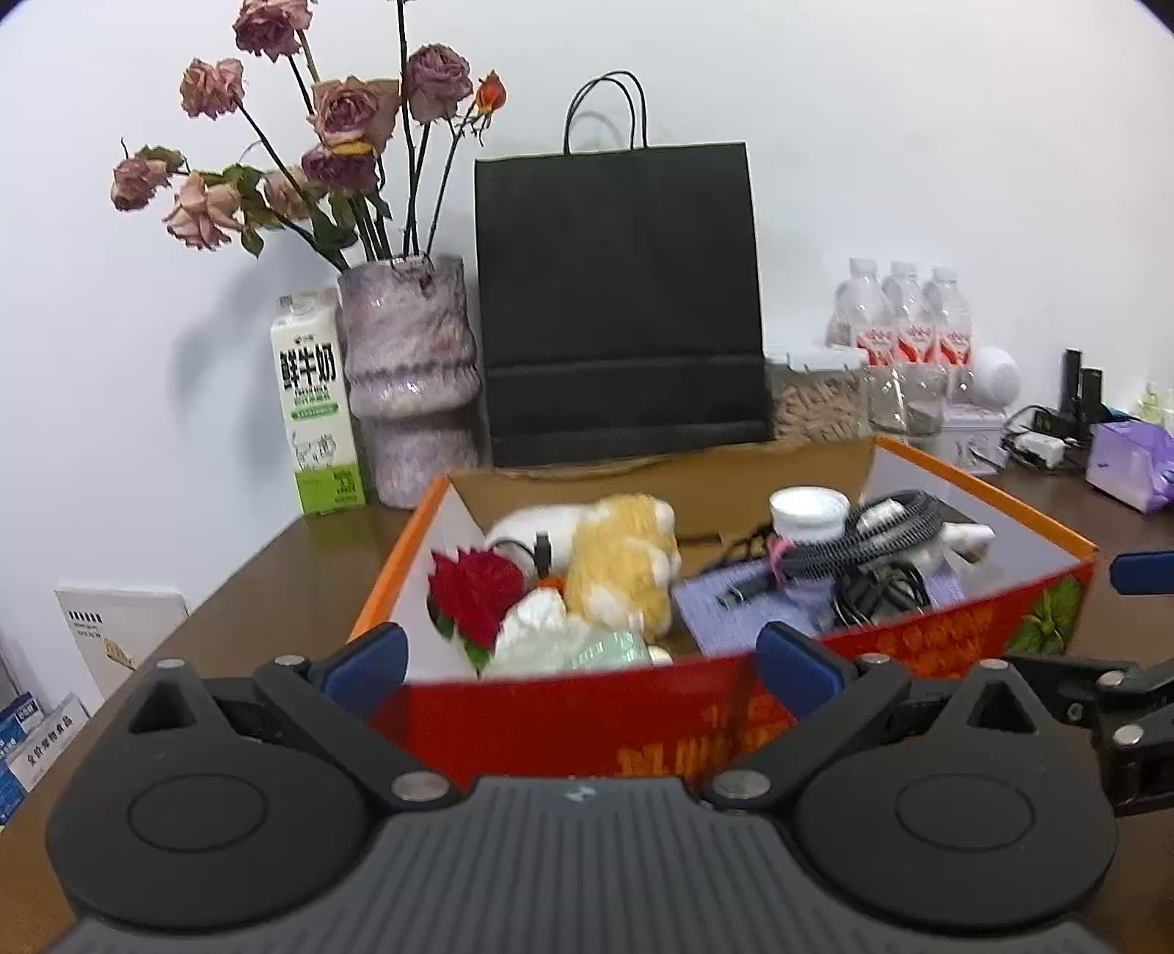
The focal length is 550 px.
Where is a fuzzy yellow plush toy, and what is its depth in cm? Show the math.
Pixel: (625, 561)
Edge pixels: (570, 556), (676, 573)
Apparent size = √((676 − 570)² + (573 − 556)²) = 107 px
True size ≈ 5.7 cm
Depth = focal length × true size / apparent size = 550 × 5.7 / 107 = 29.3 cm
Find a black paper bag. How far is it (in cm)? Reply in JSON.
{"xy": [621, 316], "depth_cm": 47.3}
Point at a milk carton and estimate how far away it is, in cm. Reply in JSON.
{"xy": [307, 356], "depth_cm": 49.4}
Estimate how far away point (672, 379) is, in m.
0.49
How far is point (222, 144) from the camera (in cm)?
49.7
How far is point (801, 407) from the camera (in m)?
0.50
